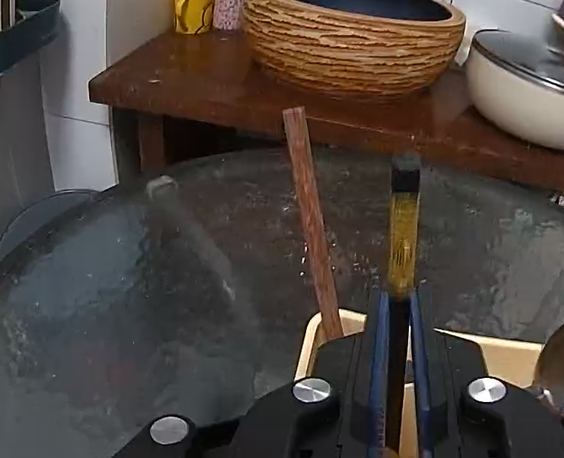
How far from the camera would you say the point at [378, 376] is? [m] It's 0.096 meters away.
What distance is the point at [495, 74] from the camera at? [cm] About 60.4 centimeters from the camera.
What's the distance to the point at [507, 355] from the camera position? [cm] It's roughly 16.8 centimeters from the lens.
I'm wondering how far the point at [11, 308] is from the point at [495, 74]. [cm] Roughly 67.4 centimeters.
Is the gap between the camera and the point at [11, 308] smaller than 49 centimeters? Yes
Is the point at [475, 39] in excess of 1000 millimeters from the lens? No
